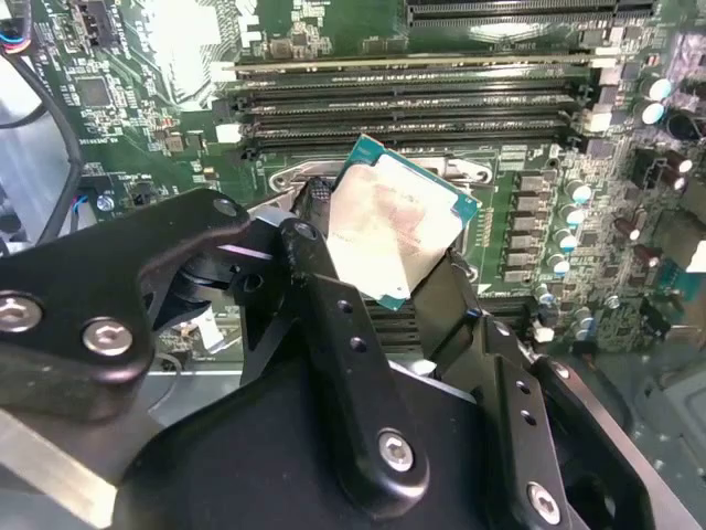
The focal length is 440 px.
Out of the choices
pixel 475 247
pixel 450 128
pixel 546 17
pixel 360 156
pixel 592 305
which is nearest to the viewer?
pixel 360 156

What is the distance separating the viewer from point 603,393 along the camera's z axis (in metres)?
0.241

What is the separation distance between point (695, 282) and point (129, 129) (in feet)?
0.926

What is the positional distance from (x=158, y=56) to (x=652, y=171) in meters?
0.216

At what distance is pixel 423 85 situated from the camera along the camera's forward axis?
7.00 inches

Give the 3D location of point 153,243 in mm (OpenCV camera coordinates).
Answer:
(-37, -4, 81)

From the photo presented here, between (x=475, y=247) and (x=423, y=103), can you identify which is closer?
(x=423, y=103)

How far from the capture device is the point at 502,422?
0.264ft

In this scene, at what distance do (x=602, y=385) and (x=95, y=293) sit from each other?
0.263 m

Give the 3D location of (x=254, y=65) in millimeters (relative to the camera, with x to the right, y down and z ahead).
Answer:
(-37, -76, 168)

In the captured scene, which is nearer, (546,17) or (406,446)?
(406,446)

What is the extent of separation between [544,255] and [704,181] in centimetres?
7.4

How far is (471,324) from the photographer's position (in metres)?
0.125

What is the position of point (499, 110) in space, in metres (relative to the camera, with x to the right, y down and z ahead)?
(0.062, -0.064, 0.184)

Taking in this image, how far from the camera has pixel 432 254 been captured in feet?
0.483

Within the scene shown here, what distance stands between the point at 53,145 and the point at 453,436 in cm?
22.7

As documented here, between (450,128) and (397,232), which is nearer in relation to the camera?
(397,232)

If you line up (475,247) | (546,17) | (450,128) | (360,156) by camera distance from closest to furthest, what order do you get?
(360,156) → (546,17) → (450,128) → (475,247)

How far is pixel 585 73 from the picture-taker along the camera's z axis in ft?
0.565

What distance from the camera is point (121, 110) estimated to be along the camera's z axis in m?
0.189

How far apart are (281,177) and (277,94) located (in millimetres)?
38

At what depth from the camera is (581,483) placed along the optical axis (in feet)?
0.304

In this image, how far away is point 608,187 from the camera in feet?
0.668
